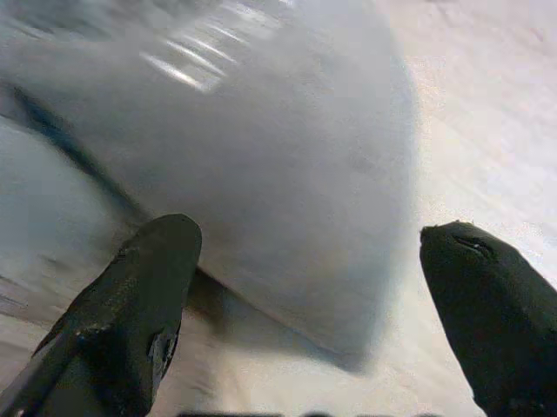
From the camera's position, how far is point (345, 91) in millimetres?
199

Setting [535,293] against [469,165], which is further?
[469,165]

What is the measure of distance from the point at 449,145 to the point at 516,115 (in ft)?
0.48

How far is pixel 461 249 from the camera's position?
82 millimetres

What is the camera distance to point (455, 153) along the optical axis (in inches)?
16.70

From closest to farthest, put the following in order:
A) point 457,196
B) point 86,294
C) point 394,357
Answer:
point 86,294 < point 394,357 < point 457,196

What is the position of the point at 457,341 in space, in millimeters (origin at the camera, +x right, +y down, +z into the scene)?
(42, 31, 85)

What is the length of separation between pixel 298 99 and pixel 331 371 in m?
0.18

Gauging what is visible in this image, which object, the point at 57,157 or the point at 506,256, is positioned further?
the point at 57,157

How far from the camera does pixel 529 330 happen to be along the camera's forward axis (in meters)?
0.06

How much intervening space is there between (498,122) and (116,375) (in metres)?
0.55

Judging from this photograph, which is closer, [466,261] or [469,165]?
[466,261]

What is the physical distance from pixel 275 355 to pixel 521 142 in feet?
1.31

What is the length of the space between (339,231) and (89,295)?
0.14 m

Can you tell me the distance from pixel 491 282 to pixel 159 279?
0.07m

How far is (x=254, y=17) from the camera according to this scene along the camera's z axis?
0.17 metres

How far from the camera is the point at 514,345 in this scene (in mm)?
66

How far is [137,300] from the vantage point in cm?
6.5

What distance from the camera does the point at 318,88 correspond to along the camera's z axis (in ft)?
0.61

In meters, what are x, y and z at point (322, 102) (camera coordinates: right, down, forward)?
(0.021, -0.055, 0.185)

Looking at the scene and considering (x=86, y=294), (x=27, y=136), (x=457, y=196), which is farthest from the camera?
(x=457, y=196)

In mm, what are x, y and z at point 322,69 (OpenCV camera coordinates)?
(22, -75, 192)

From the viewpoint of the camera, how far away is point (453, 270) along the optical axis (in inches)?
3.32
